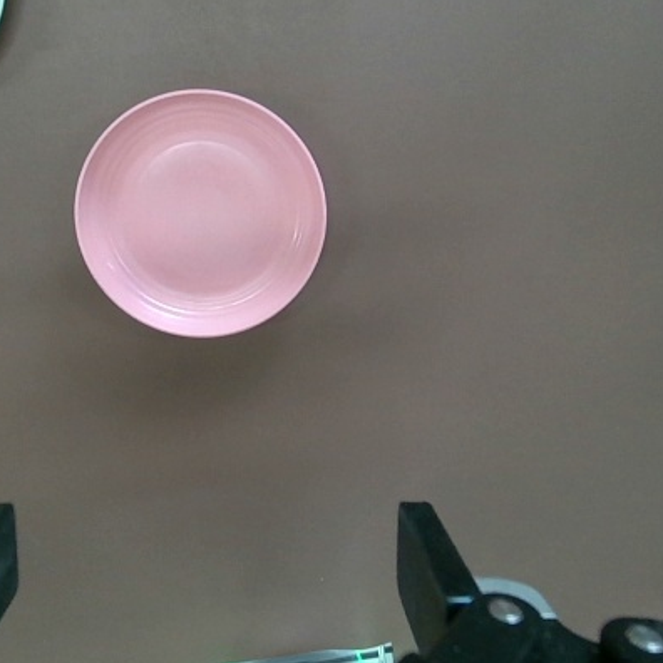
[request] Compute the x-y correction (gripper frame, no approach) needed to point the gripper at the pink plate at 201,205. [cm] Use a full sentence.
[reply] It's 3.0 centimeters left and 8.4 centimeters up in the gripper's frame.
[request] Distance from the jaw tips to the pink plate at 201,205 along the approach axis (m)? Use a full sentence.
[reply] The along-axis distance from the fingertips to the pink plate at 201,205 works out to 0.376 meters.
